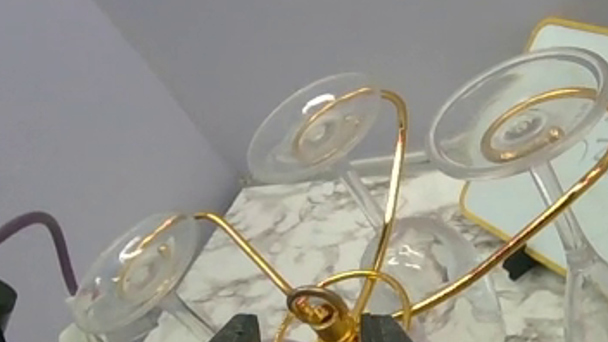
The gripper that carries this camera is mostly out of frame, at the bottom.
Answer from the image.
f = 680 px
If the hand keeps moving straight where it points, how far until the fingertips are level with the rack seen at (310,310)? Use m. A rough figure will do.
About 0.06m along the axis.
